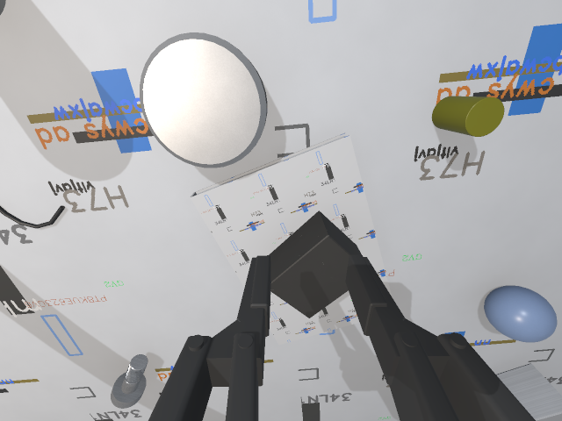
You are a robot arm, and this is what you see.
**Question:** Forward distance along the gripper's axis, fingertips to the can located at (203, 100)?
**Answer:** Around 8.2 cm.

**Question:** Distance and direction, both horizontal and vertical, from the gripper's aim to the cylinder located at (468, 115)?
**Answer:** Right 11.3 cm, up 6.5 cm.

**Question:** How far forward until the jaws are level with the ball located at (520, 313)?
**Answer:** Around 7.9 cm.

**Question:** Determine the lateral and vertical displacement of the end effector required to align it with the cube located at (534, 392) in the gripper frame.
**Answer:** Right 32.4 cm, down 28.2 cm.

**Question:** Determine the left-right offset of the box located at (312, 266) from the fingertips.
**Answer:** Right 1.2 cm.

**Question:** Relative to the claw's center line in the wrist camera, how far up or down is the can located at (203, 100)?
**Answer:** Up 7.4 cm.

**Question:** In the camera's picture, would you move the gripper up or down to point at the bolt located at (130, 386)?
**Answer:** Down.

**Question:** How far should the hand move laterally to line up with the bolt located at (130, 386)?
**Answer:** Left 20.0 cm.

